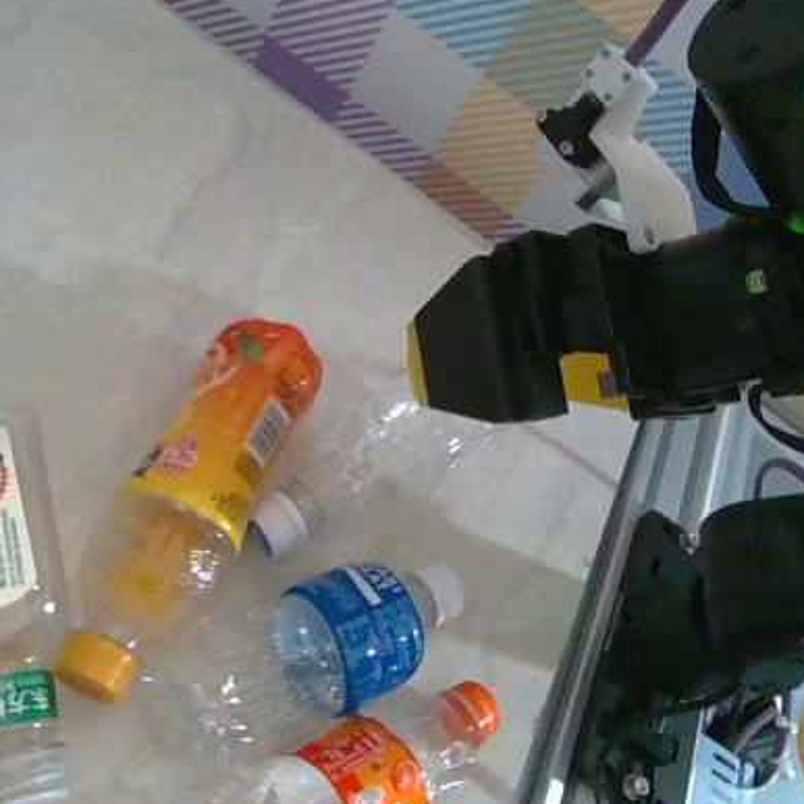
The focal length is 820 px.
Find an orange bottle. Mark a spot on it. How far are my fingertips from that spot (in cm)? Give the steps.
Where the fingertips would meet: at (391, 712), depth ≈ 9.3 cm
Orange bottle: at (177, 520), depth ≈ 36.3 cm
Forward = object depth - fingertip depth = 36.3 - 9.3 = 27.0 cm
Right of the fingertips ≈ -9.3 cm
Down from the fingertips ≈ 1.7 cm
Straight-line distance = √(forward² + right² + down²) = √(27.0² + (-9.3)² + 1.7²) = 28.6 cm
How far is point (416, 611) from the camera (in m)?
0.381
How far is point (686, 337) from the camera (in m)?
0.271
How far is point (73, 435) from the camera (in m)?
0.420
